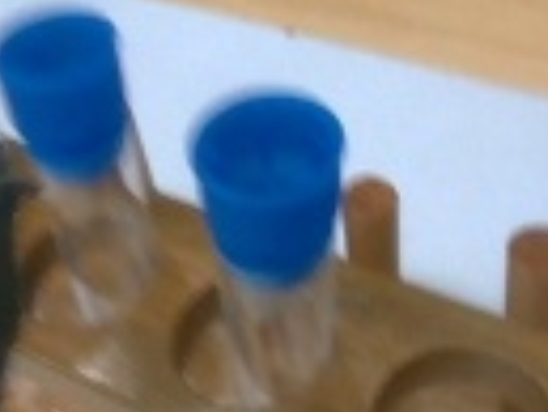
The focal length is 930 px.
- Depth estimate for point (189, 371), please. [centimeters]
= 13.0
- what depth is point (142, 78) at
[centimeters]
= 30.6
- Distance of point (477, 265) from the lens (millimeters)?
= 236
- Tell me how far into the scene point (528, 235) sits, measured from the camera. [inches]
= 5.9
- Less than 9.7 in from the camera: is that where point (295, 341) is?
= yes
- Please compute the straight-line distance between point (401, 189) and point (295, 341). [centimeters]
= 14.7
